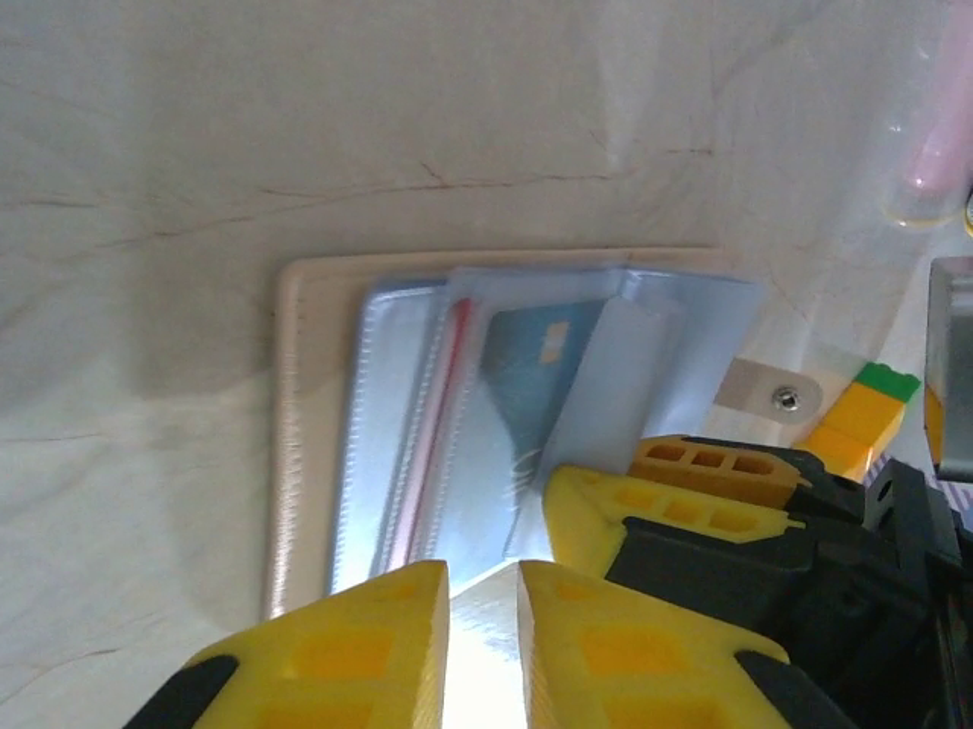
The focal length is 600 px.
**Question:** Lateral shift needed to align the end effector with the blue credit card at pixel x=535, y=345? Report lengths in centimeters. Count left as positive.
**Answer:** -1.4

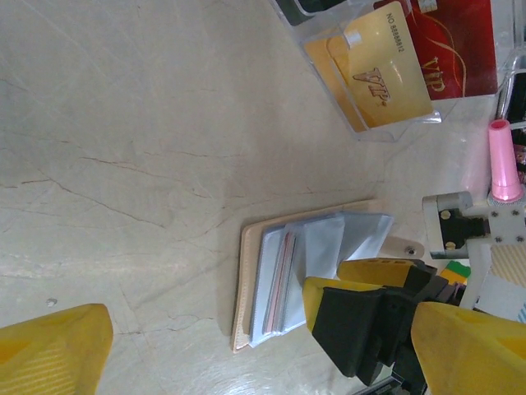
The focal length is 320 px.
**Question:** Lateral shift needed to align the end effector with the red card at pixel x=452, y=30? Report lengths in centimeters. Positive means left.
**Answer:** -10.8

